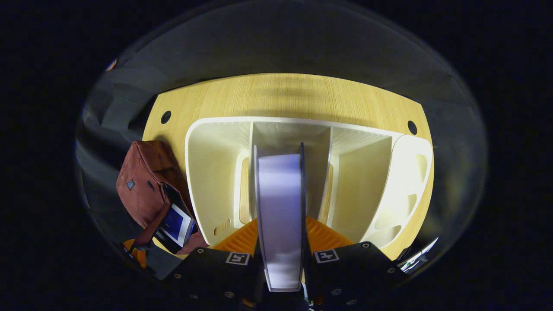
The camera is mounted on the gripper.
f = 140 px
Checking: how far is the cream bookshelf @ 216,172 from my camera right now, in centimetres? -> 23.1 centimetres or so.
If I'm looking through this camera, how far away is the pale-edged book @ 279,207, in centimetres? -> Maybe 10.5 centimetres.
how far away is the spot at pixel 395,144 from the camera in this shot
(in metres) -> Roughly 0.125 metres from the viewpoint.
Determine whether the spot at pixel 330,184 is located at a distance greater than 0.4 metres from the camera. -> Nope
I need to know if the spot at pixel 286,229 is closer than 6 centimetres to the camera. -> Nope
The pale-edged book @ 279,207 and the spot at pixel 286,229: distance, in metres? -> They're about 0.022 metres apart.
